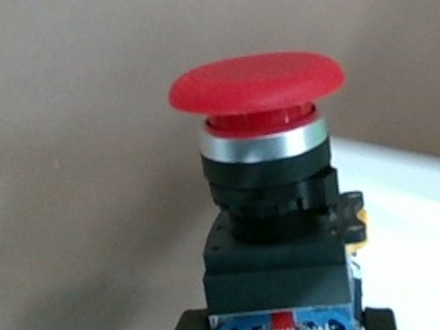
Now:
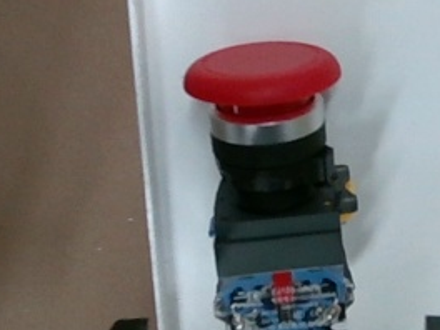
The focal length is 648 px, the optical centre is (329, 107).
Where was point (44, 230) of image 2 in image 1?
[62, 292]
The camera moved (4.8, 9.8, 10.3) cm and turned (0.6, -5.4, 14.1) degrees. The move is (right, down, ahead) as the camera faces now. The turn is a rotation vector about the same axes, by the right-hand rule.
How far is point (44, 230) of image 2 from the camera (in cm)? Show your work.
Match in image 1: (62, 292)
Lens distortion: small
Corrected for the turn = (62, 292) rotated by (-0.6, 5.4, -14.1) degrees = (181, 344)
Parallax in x = 181 - 44 = 137 px
Pixels from centre = 181 - 329 = -148 px
Depth = (focal length * move right - pixels from centre * move ahead) / parallax = (648 * 4.8 - (-148) * 10.3) / 137 = (3110.4 - (-1524.4)) / 137 = 4634.8 / 137 = 33.8 cm
